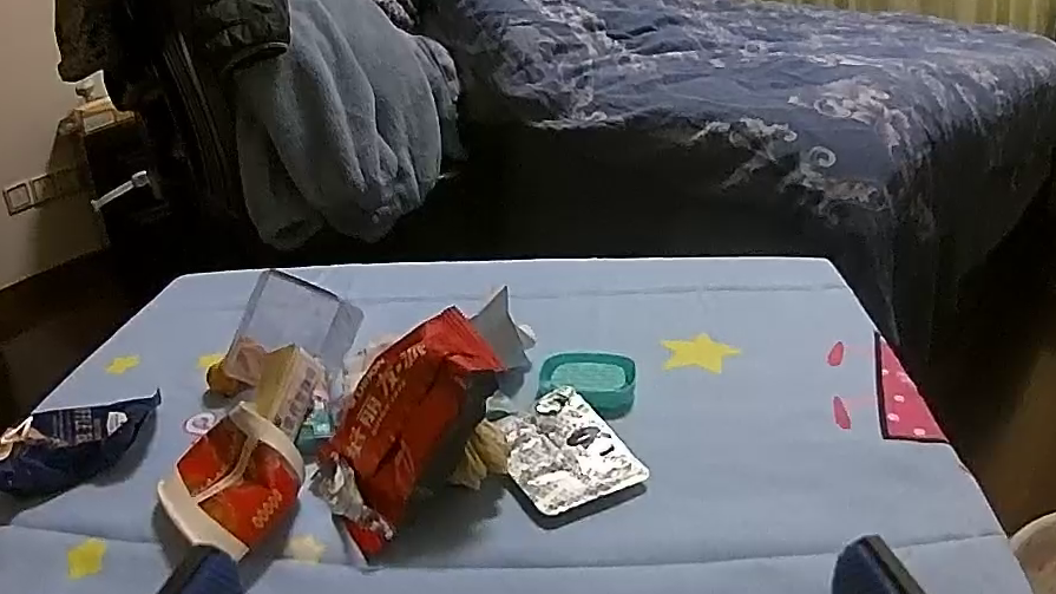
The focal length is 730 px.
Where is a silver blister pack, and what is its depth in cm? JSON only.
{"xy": [577, 465], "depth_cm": 34.2}
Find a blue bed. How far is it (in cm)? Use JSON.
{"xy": [778, 87], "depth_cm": 82.1}
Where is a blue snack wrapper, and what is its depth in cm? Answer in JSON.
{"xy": [70, 448], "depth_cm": 34.6}
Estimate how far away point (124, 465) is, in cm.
36.4
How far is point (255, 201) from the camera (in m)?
0.862
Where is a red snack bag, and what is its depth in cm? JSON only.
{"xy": [418, 424], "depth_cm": 31.2}
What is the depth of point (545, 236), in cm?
102.3
